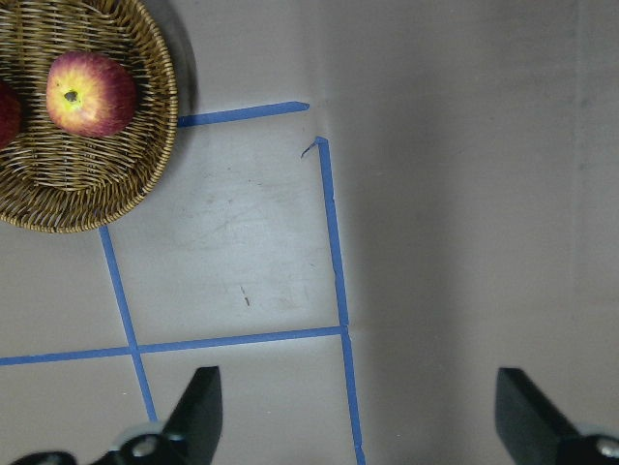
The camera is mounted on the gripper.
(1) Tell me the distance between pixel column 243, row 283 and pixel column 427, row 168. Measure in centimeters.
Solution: roughly 22.4 centimeters
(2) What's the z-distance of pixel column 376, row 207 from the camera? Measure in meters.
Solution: roughly 0.451 meters
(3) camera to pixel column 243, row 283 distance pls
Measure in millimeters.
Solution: roughly 482 millimeters
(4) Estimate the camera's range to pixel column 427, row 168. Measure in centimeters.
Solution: roughly 43.7 centimeters
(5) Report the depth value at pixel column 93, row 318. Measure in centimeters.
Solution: roughly 50.1 centimeters
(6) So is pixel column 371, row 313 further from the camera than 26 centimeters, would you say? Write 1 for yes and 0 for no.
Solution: 1
